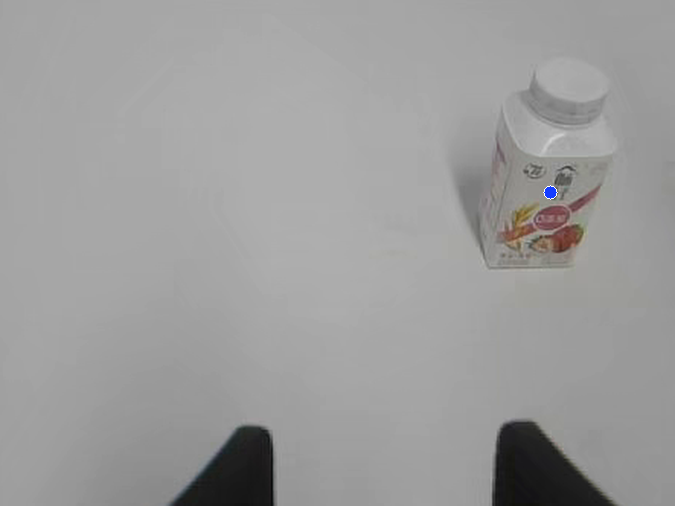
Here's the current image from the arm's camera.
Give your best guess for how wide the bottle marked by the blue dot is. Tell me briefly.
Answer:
About 6cm.
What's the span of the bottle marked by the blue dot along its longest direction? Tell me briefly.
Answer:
13cm, roughly.
